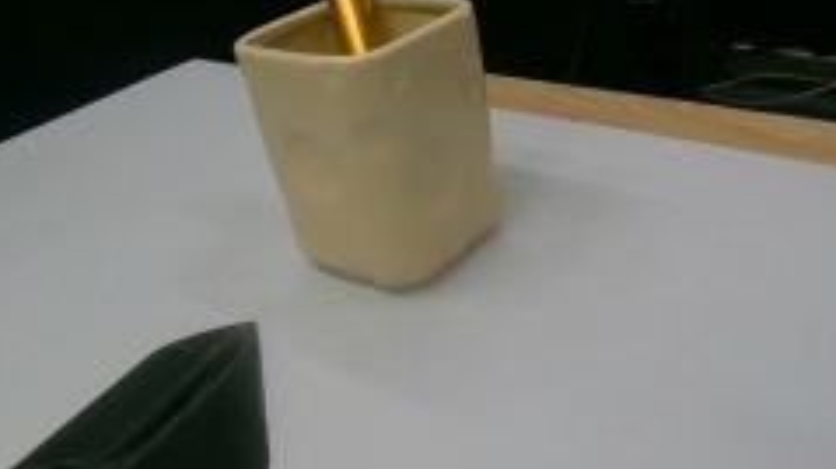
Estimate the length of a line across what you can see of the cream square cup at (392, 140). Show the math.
True size: about 9.8 cm
Edge pixels: (270, 163), (486, 123)
Size in pixels = sqrt((486 - 270)^2 + (163 - 123)^2) = 220 px
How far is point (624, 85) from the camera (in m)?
1.74
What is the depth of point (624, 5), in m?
1.61
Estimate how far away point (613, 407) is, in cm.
27.9
